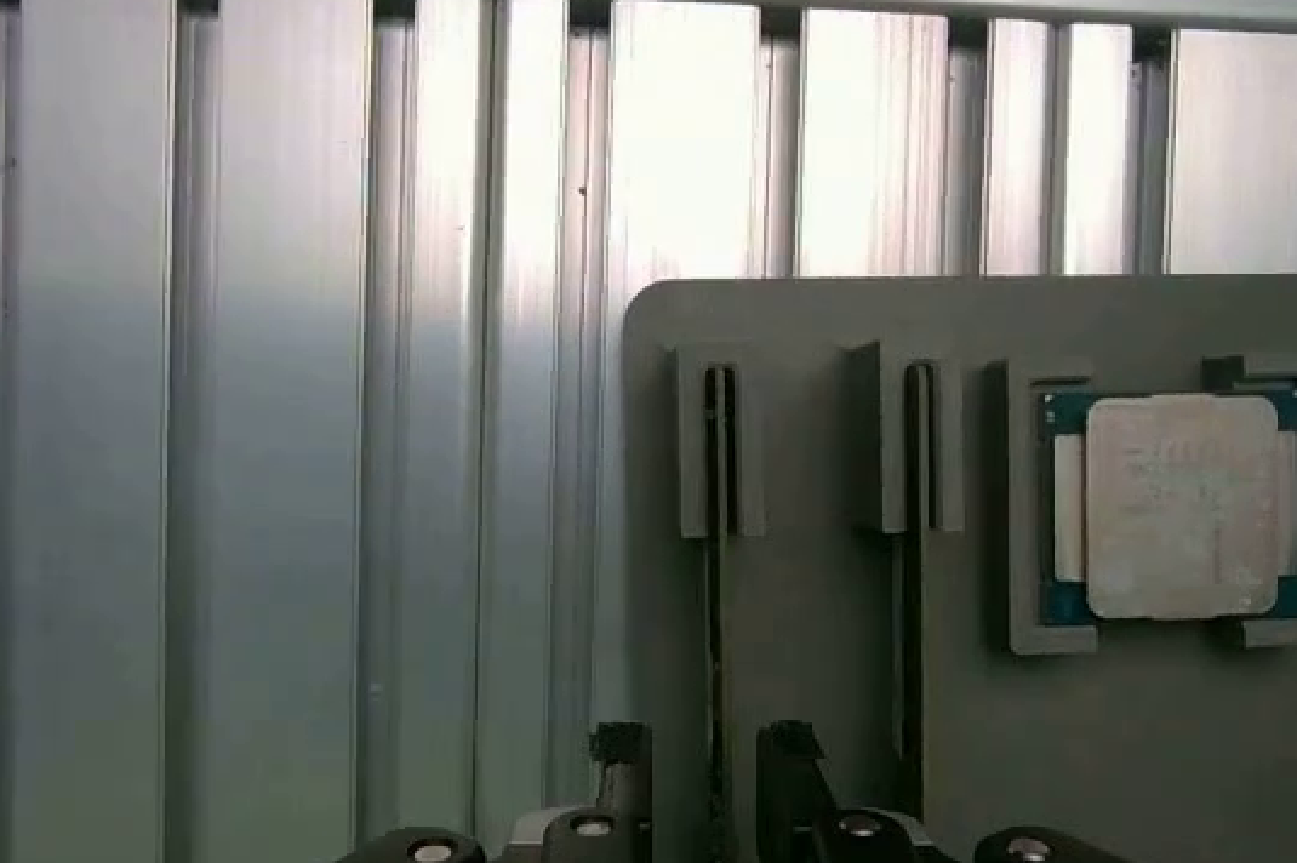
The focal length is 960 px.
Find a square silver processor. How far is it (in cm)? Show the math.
Pixel: (1181, 490)
Edges: (1183, 396), (1183, 619)
Size in pixels = 619 − 396 = 223 px
Real size ≈ 4.3 cm
Depth = focal length × real size / size in pixels = 960 × 4.3 / 223 = 18.5 cm
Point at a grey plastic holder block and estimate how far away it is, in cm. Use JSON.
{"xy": [1242, 769], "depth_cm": 19.8}
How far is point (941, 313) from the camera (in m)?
0.195
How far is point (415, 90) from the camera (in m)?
0.197
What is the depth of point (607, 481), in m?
0.199
